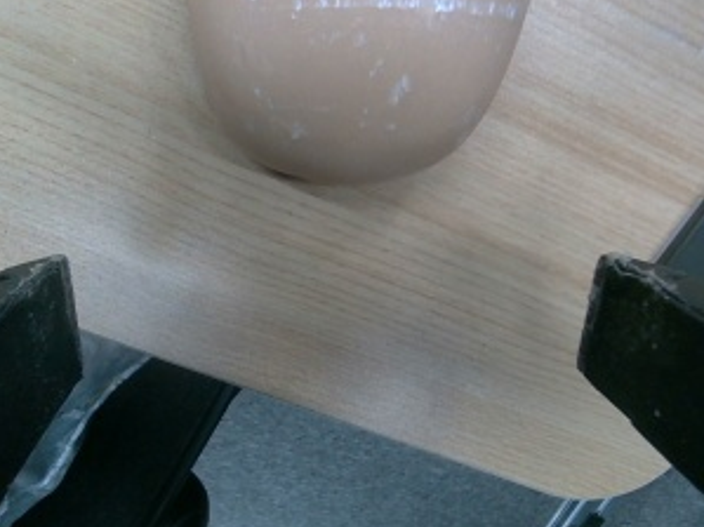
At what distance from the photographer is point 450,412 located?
0.444ft

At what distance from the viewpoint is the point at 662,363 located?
0.079m

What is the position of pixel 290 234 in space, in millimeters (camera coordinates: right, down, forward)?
(-14, -7, 115)

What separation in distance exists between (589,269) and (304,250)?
0.067m

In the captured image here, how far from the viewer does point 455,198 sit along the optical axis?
0.116m

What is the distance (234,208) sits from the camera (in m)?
0.112

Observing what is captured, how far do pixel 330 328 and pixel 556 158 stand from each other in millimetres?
63

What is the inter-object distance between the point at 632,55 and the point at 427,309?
0.224 feet

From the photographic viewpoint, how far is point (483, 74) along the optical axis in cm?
8.5

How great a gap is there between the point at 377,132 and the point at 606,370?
0.184ft

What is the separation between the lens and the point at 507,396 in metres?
0.135

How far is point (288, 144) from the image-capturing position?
86 mm

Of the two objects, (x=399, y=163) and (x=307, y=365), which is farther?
(x=307, y=365)

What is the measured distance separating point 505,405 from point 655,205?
5.9cm

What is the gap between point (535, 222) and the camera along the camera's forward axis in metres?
0.120

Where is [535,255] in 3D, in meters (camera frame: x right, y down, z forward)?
(0.042, -0.002, 0.123)

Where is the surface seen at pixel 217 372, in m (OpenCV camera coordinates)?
(-0.033, 0.027, 0.125)

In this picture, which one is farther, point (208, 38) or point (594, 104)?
point (594, 104)

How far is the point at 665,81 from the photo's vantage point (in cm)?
11.2

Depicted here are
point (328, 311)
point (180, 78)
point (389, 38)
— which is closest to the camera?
point (389, 38)

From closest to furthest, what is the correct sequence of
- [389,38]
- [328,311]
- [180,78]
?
[389,38] < [180,78] < [328,311]

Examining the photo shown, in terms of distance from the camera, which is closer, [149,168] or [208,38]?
[208,38]

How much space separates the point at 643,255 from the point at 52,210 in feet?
0.443
